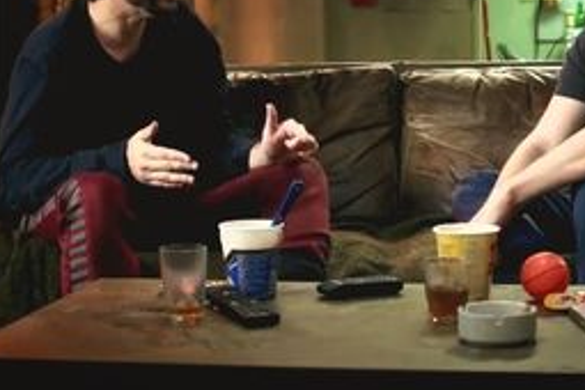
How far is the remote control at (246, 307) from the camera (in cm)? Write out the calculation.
Edges: (205, 293), (279, 323)
Actual size across the line of sight ≈ 12.8 cm
Apparent size = √((279 − 205)² + (323 − 293)²) = 80 px
Focal length ≈ 1220 px
Distance = focal length × actual size ÷ apparent size = 1220 × 12.8 ÷ 80 = 195.2 cm
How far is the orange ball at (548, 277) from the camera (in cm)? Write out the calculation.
Edges: (540, 251), (540, 303)
Actual size across the line of sight ≈ 8.8 cm
Apparent size = 303 − 251 = 52 px
Distance = focal length × actual size ÷ apparent size = 1220 × 8.8 ÷ 52 = 206.5 cm
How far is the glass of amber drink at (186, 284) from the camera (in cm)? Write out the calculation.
Edges: (183, 243), (183, 324)
Actual size across the line of sight ≈ 13.4 cm
Apparent size = 324 − 243 = 81 px
Distance = focal length × actual size ÷ apparent size = 1220 × 13.4 ÷ 81 = 201.8 cm
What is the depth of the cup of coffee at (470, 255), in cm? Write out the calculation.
Edges: (470, 222), (470, 300)
Actual size across the line of sight ≈ 13.1 cm
Apparent size = 300 − 222 = 78 px
Distance = focal length × actual size ÷ apparent size = 1220 × 13.1 ÷ 78 = 204.9 cm
